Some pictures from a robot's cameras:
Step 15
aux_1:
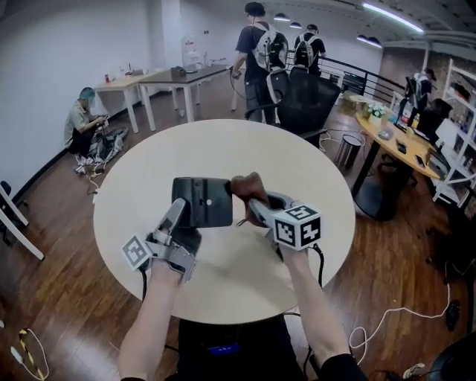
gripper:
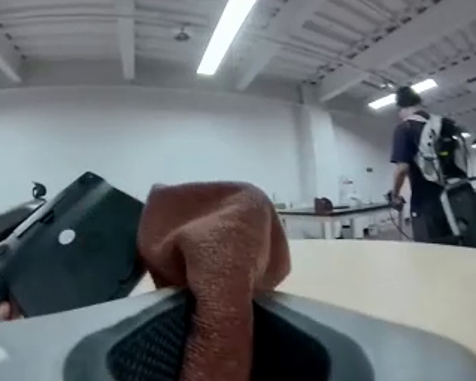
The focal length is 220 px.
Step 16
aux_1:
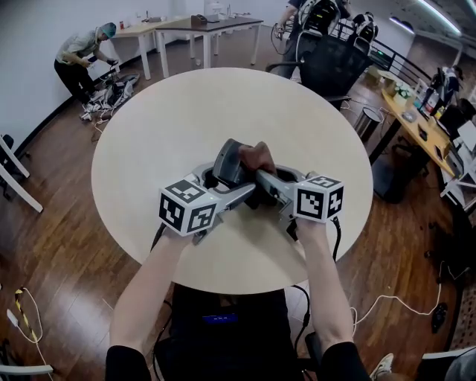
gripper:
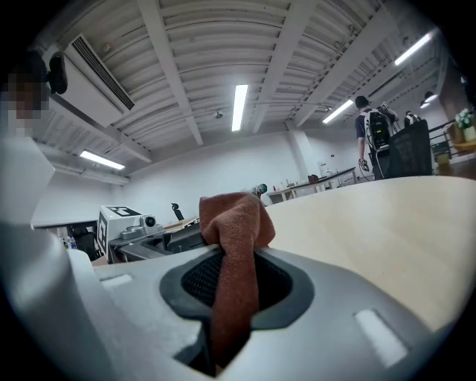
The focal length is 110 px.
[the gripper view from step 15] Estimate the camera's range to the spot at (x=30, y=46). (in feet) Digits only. 6.7
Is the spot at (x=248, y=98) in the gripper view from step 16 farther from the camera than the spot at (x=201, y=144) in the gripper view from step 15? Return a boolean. false
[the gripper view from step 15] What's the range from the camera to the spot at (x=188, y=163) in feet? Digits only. 10.8
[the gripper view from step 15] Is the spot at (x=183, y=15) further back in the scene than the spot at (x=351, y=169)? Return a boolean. false
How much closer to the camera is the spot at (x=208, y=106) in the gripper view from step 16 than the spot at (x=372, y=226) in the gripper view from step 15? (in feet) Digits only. 7.2
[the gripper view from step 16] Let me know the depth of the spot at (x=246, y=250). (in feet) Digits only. 0.3
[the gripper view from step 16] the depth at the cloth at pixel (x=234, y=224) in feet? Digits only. 0.3
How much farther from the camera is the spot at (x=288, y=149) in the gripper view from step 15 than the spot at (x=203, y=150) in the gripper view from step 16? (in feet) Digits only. 2.1
